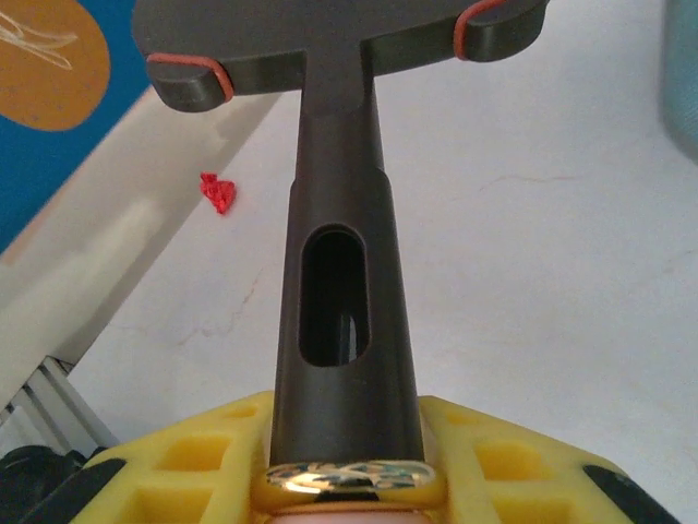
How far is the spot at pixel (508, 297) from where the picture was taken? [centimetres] roughly 34.4 cm
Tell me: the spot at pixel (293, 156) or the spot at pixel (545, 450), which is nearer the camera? the spot at pixel (545, 450)
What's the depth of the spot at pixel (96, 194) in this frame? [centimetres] roughly 58.2 cm
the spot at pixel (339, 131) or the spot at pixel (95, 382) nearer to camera the spot at pixel (339, 131)
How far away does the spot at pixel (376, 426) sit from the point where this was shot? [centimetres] roughly 6.3 cm
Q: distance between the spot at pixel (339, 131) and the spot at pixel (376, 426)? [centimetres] roughly 6.2 cm
